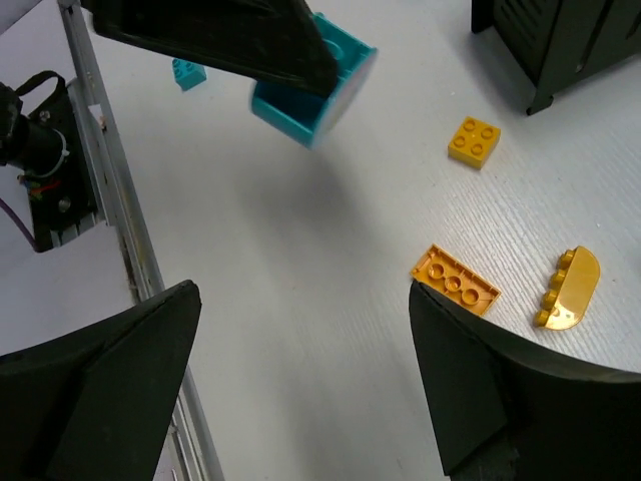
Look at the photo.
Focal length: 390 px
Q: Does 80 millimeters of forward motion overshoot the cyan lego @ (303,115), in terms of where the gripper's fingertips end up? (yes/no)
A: yes
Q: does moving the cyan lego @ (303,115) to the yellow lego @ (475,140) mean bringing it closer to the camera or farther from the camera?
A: farther
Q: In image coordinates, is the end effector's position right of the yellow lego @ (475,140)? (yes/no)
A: no
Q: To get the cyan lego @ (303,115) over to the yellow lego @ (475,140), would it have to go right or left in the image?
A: right
